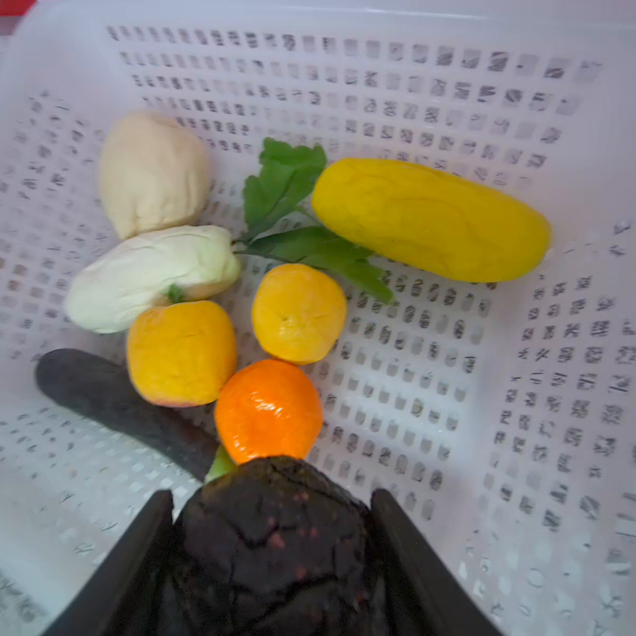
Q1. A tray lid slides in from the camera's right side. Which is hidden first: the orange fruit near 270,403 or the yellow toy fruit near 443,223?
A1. the yellow toy fruit

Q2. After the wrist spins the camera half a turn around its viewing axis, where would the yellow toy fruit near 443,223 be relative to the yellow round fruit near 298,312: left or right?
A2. left

